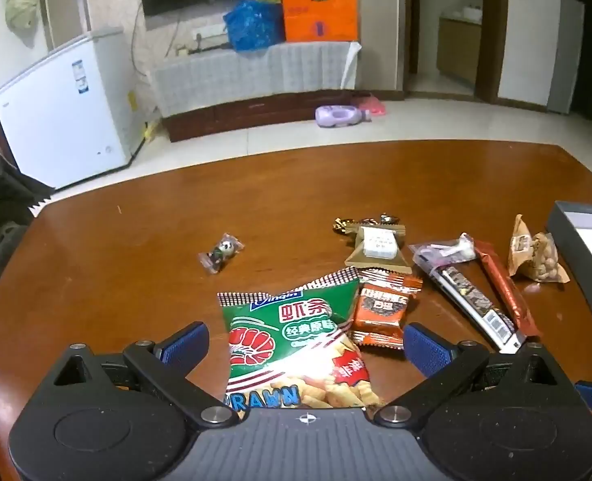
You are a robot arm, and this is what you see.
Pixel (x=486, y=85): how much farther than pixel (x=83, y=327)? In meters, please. How much farther pixel (x=486, y=85) is than pixel (x=83, y=327) from the camera: 2.038 m.
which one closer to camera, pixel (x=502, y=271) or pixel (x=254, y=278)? Of pixel (x=502, y=271) and pixel (x=254, y=278), the one in front from the camera's view is pixel (x=502, y=271).
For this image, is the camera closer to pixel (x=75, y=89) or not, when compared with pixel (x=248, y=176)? no
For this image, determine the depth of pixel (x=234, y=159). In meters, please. Pixel (x=234, y=159) sits 0.527 m from the camera.
